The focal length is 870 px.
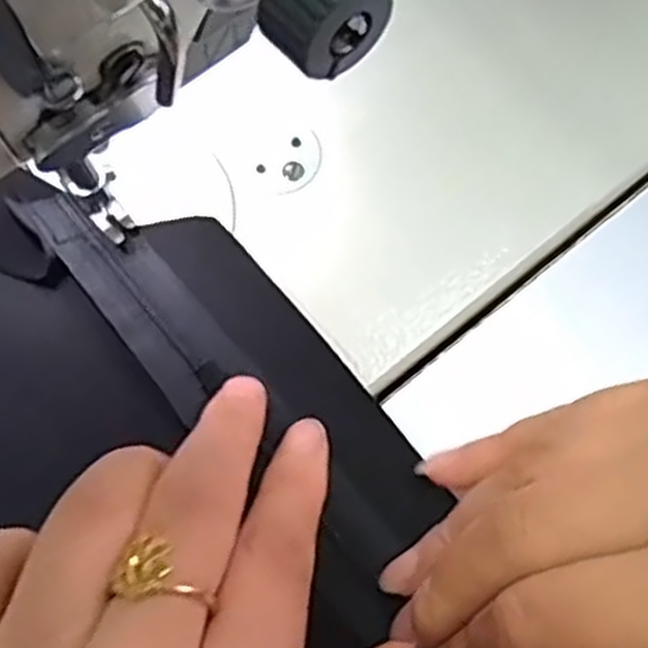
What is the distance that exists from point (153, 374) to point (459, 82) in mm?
131

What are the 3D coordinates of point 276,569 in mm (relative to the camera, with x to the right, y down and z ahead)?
(-10, 53, 185)

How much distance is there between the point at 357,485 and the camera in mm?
225

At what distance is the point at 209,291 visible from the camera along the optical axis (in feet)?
0.799

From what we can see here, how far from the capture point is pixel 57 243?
24.1 centimetres

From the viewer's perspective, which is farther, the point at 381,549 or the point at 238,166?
the point at 238,166

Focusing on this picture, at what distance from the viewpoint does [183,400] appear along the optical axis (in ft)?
0.747

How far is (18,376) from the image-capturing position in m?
0.242

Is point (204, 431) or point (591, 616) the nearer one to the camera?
point (591, 616)

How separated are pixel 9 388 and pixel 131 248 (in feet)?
0.165

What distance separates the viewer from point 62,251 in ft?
0.786

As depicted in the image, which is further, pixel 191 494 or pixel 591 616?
pixel 191 494

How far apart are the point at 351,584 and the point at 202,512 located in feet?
0.184

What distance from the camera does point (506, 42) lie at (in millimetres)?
275

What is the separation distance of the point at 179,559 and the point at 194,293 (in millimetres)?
91

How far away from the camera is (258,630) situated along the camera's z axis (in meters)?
0.174

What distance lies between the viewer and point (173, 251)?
24.8 cm

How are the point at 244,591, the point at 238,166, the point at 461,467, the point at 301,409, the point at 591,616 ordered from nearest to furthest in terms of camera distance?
1. the point at 591,616
2. the point at 244,591
3. the point at 461,467
4. the point at 301,409
5. the point at 238,166

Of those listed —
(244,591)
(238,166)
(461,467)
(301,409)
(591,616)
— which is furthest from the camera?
(238,166)

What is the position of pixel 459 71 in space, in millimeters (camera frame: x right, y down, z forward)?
(42, -79, 273)

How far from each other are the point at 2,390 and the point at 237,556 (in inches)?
3.75

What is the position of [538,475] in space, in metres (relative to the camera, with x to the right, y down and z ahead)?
(0.046, 0.032, 0.182)

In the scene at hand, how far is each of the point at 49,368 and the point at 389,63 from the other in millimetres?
138
